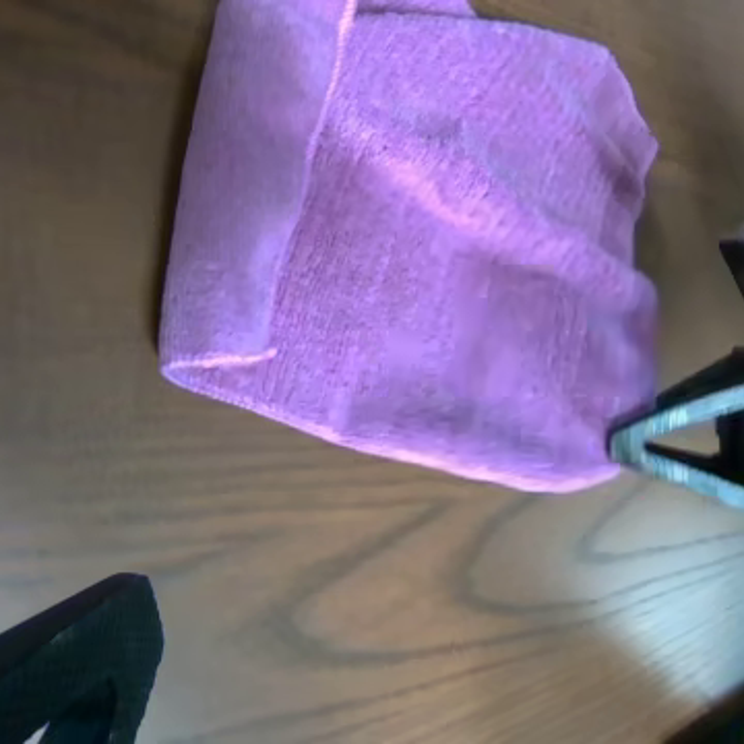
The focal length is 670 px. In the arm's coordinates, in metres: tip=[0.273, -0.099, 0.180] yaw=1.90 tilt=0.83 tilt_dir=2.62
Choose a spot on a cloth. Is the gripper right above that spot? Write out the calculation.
Cloth: at (410, 306)
Going straight down, the gripper lands at: (116, 481)
Gap right in the picture ≈ 0.125 m
Gap up in the picture ≈ 0.077 m
Picture right, in the arm's axes = (cos(yaw), sin(yaw)) = (cos(1.90), sin(1.90)) = (-0.323, 0.946)
Picture up, in the arm's axes = (-sin(yaw), cos(yaw)) = (-0.946, -0.323)
Move = gap right · picture right + gap up · picture up = 0.125 · (-0.323, 0.946) + 0.077 · (-0.946, -0.323) = (-0.113, 0.093) m
New position = tip + move = (0.273, -0.099) + (-0.113, 0.093) = (0.160, -0.006) m
Length of the move = √((-0.113)² + 0.093²) = 0.146 m
Lined up (within 0.02 m)? 0.146 ≥ 0.02, so no
